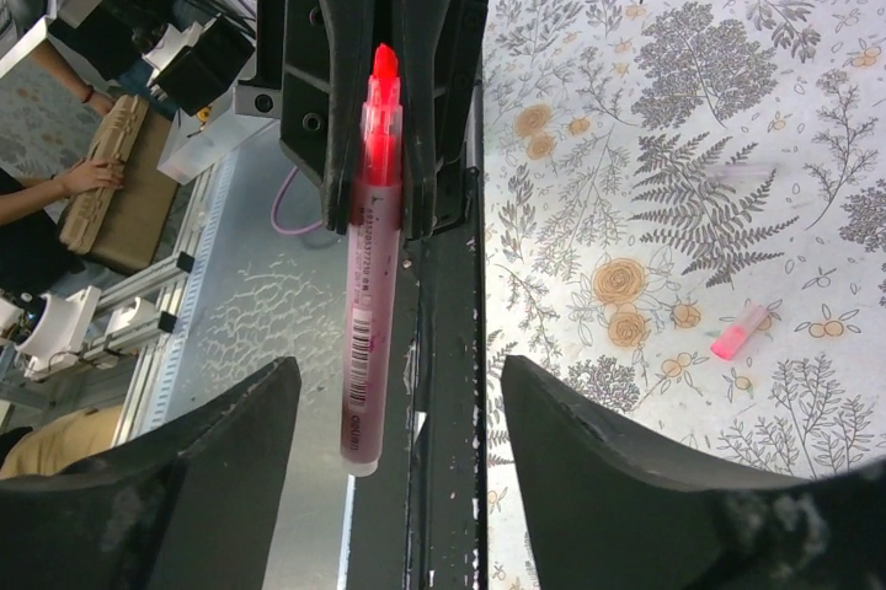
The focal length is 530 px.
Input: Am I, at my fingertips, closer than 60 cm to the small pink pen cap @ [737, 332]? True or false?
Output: True
